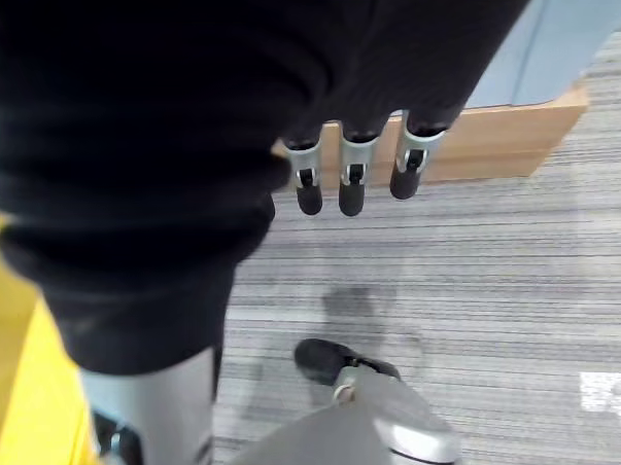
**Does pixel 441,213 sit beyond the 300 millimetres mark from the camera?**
Yes.

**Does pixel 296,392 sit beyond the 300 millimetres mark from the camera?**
Yes.

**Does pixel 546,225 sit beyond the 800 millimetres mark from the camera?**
No.

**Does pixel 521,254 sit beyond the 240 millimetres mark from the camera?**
Yes.

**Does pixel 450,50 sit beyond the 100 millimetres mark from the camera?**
No.

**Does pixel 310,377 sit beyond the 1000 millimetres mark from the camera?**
No.

